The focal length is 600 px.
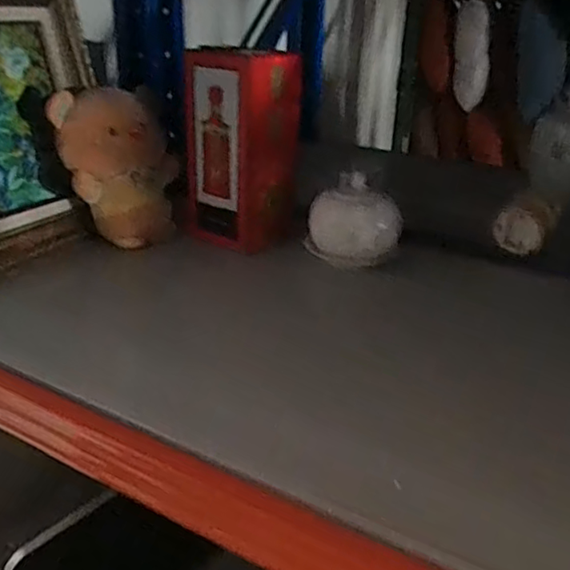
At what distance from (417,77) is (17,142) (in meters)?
1.898

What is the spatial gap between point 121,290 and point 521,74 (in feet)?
6.043

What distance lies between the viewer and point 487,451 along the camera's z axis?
94.4cm

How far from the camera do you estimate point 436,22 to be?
224.0cm

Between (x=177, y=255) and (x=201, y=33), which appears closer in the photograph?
(x=177, y=255)

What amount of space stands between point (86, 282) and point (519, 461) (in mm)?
712

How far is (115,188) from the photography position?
34.07 inches

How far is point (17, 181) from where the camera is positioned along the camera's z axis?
849mm

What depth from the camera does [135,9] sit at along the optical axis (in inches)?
43.00

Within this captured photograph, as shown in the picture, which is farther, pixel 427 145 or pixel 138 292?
pixel 427 145

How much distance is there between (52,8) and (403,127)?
1.805 m

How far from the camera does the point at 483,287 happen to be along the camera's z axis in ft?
3.363

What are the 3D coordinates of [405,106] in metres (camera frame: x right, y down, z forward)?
(0.493, -0.731, 2.437)

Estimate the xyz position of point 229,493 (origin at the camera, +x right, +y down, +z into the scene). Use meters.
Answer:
(-0.099, 0.370, 1.059)

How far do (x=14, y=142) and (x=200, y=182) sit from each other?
0.874ft

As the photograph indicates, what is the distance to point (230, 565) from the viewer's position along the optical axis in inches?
27.83

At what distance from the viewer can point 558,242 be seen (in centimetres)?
107.1

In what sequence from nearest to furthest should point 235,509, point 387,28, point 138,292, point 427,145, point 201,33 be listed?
point 138,292
point 235,509
point 201,33
point 387,28
point 427,145

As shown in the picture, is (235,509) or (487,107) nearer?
(235,509)

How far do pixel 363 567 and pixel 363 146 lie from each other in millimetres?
1577

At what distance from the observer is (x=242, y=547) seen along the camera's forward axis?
1.050 meters

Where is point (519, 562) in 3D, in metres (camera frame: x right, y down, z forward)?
(0.362, 0.429, 0.922)

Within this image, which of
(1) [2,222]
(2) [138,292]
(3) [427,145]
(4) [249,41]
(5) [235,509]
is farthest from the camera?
(3) [427,145]
